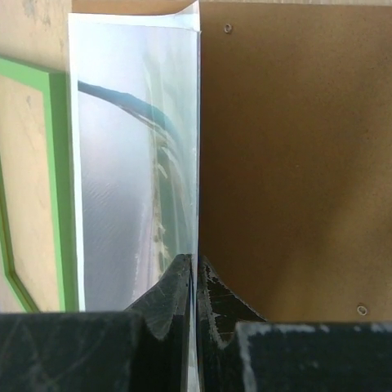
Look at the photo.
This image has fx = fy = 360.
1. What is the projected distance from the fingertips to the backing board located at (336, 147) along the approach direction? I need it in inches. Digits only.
1.5
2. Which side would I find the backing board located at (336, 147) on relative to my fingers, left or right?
right
